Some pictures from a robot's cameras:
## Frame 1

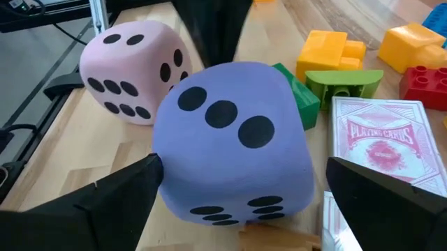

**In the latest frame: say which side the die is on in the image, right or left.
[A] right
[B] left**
[B] left

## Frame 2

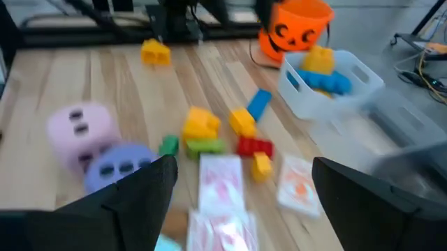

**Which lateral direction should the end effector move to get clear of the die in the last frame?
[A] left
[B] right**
[B] right

